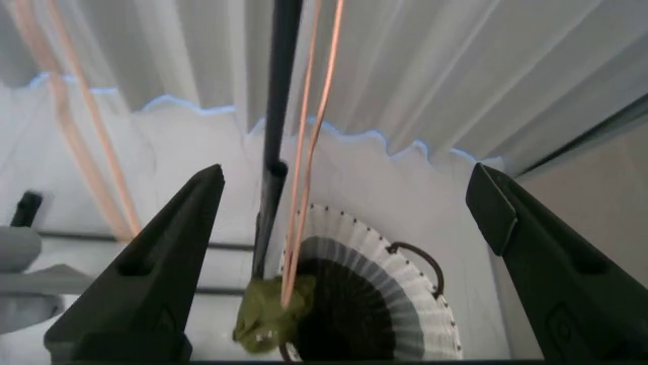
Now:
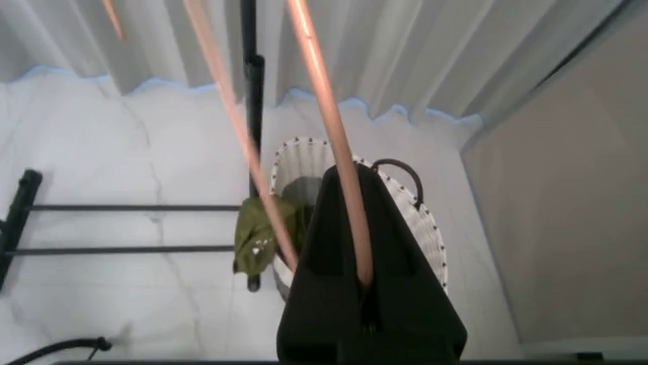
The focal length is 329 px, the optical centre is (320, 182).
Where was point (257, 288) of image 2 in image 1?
hidden
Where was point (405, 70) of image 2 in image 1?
[431, 114]
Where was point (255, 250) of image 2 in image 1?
[259, 338]
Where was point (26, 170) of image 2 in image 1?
[26, 193]
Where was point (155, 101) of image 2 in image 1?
[165, 121]
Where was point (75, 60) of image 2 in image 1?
[84, 73]
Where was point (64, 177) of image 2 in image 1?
[64, 201]
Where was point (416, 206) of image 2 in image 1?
[434, 295]
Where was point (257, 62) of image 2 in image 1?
[279, 171]
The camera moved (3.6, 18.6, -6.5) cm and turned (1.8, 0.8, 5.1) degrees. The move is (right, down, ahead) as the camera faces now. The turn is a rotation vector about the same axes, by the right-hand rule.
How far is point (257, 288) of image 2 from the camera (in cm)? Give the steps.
In image 1: hidden, so can't triangulate
Depth ≈ 104.8 cm
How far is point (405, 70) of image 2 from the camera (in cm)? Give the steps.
In image 1: (431, 114)
Lens distortion: small
With the camera's turn undone = (431, 114) rotated by (-1.8, -0.8, -5.1) degrees = (419, 116)
Disparity in y = 116 − 70 = 46 px
Pixels from centre = 116 − 182 = -66 px
Depth = (focal length × move down − pixels from centre × move ahead) ÷ disparity = (329 × 18.6 − (-66) × (-6.5)) ÷ 46 = (6119.4 − 429) ÷ 46 = 5690.4 ÷ 46 = 123.7 cm
